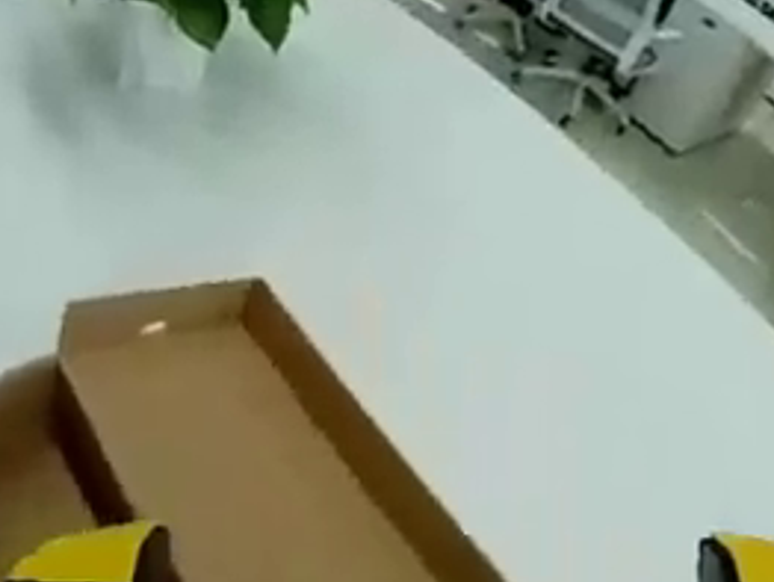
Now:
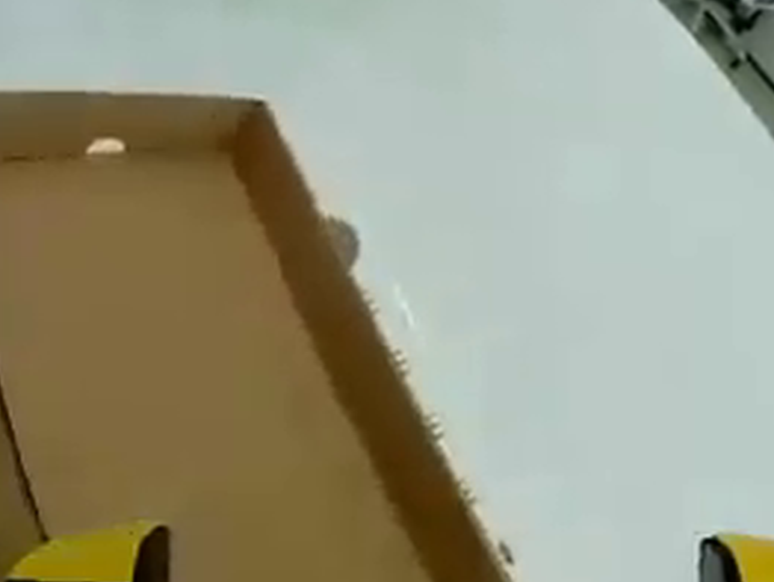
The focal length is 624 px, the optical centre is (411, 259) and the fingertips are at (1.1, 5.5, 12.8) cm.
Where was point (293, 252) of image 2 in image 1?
[307, 386]
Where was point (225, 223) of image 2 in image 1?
[252, 372]
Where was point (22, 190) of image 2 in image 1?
[106, 369]
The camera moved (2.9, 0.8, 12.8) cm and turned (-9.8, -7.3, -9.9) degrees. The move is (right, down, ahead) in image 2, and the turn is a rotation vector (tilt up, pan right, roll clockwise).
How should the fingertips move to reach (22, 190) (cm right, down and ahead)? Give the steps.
Match in image 1: (106, 369)
Lens distortion: too large to triangulate
Estimated depth ≈ 23.7 cm
Right of the camera ≈ -17.3 cm
Down from the camera ≈ -3.1 cm
From the fingertips = (right, down, depth) - fingertips = (-17.3, -3.1, 23.7) - (1.1, 5.5, 12.8) = (-18.4, -8.6, 10.9) cm
Between the fingers? no
